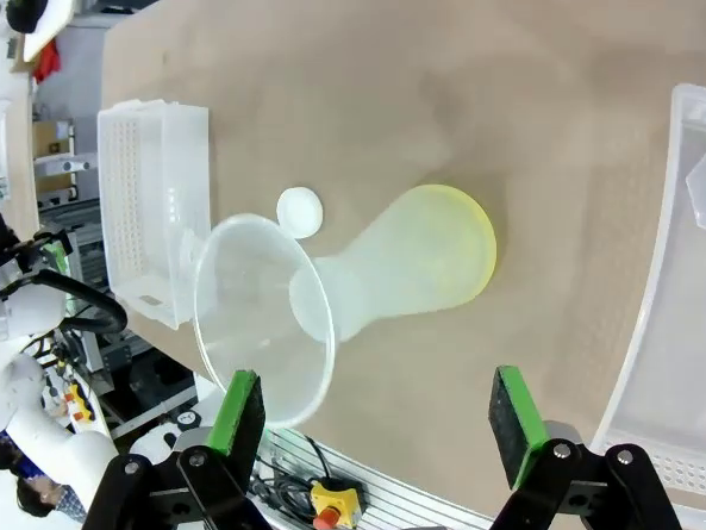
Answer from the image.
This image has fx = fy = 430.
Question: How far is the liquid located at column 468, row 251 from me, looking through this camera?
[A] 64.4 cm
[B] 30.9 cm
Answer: [B]

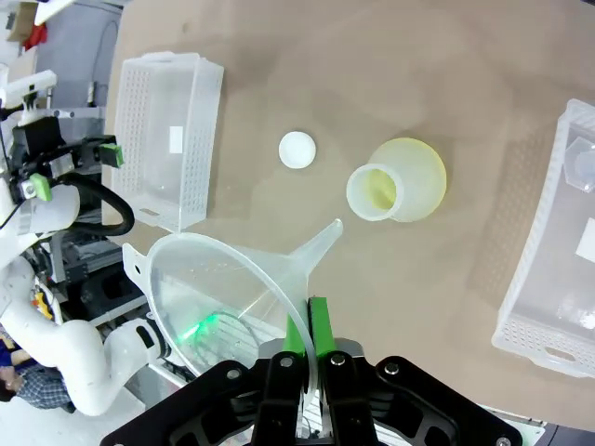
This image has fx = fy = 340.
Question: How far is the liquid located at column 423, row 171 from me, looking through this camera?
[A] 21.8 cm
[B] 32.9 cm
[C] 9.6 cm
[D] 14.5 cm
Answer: [B]

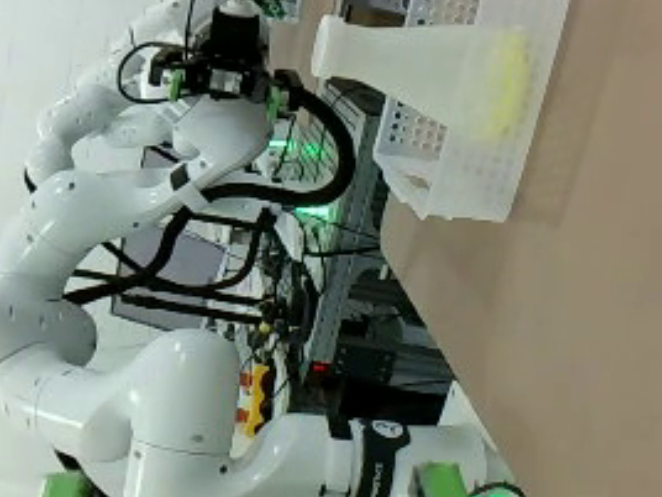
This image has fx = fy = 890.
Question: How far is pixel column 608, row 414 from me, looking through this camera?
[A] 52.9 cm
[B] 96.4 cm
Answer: [A]

